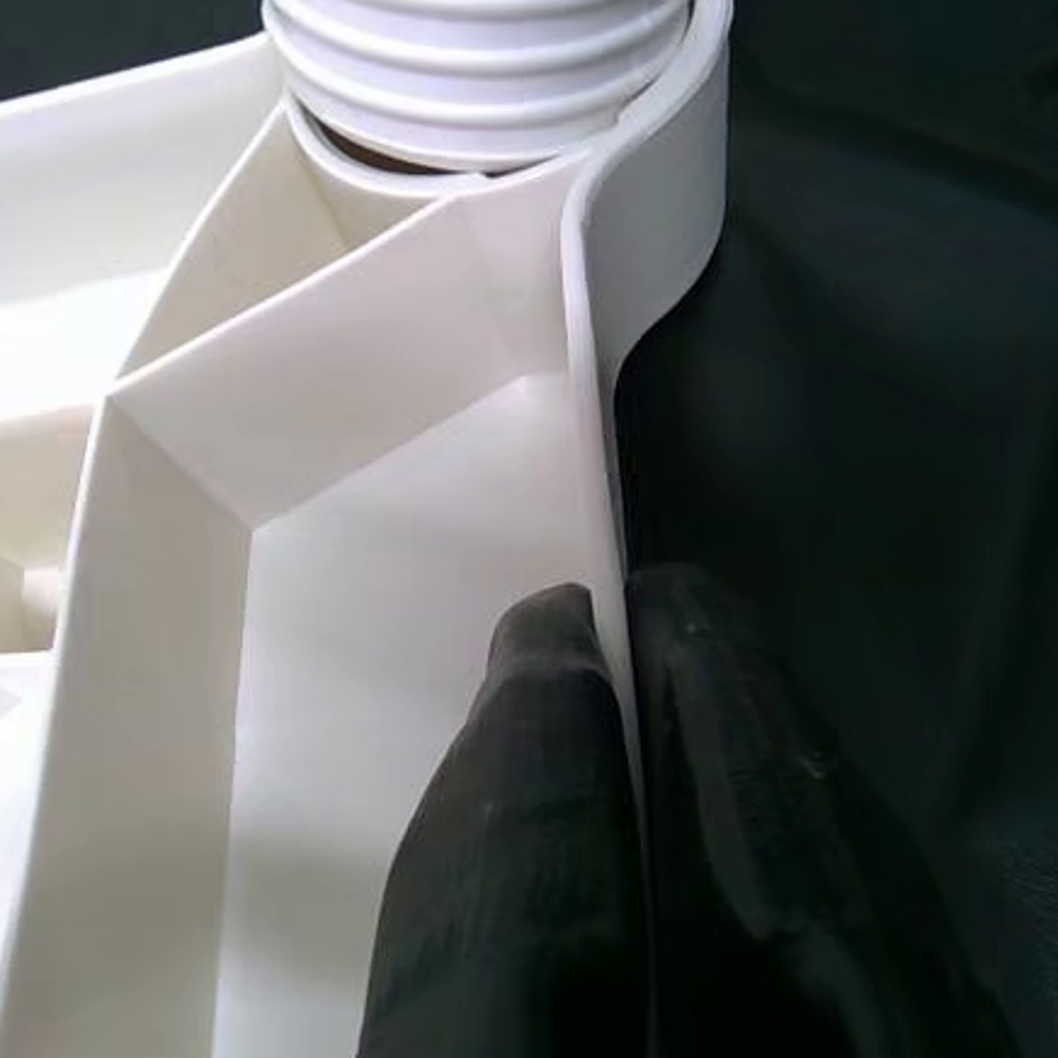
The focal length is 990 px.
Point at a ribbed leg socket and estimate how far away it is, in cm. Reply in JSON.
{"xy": [479, 52], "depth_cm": 9.6}
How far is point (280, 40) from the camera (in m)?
0.113
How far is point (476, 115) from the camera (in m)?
0.105
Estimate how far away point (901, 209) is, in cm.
13.3
